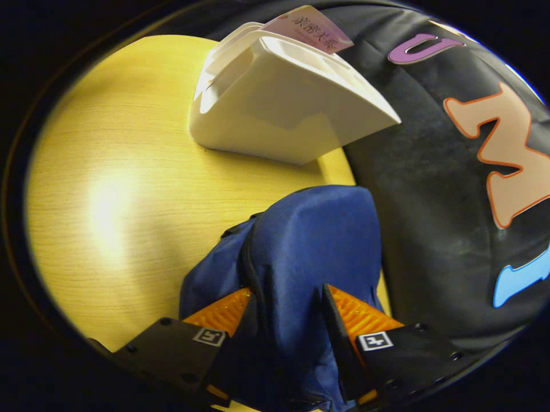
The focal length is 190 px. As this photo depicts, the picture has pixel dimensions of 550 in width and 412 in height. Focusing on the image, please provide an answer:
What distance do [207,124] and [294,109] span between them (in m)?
0.094

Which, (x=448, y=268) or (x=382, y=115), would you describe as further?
(x=448, y=268)

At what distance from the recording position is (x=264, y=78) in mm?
115

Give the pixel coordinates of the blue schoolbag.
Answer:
[314, 240]

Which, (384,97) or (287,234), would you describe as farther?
(384,97)

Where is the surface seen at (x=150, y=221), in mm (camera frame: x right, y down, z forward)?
(-120, 15, 143)

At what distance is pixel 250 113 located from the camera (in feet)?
0.534

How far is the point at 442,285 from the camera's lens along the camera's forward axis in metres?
0.257

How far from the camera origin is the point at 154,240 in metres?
0.140

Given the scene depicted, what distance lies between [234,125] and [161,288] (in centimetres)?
19.8

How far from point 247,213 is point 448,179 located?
423 mm

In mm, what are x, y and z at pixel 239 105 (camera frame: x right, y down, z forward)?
(-38, -109, 149)

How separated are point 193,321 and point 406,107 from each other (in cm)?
57.1

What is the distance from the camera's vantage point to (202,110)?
0.160 meters

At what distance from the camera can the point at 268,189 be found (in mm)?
259

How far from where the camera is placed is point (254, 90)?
12.9 centimetres

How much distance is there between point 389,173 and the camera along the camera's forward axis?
1.290ft

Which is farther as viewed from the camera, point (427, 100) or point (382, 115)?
point (427, 100)
